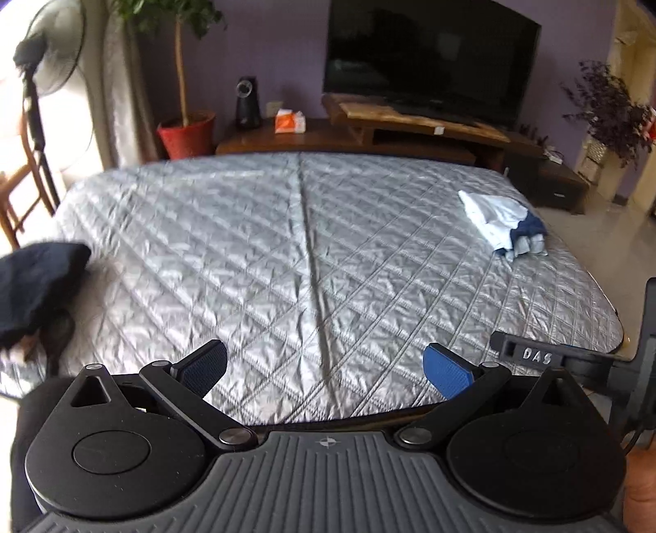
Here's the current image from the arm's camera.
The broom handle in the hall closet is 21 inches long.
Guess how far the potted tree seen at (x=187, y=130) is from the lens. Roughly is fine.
1.01 m
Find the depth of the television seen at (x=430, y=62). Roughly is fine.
1.07 m
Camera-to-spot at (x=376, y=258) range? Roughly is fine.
0.49 m
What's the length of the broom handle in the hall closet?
21 inches
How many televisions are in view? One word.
One
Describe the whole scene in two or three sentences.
A living room or bedroom with purple walls is seen over a black gripper. A quilted silver-grey cover lies over a wide flat surface with a white and blue cloth on it and a dark item at the left. Behind it are a TV on a wooden stand, a tree in a red pot and a standing fan.
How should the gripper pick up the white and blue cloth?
Pinch a raised fold and lift gently
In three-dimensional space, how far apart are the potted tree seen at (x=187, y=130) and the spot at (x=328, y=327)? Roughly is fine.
1.04 m
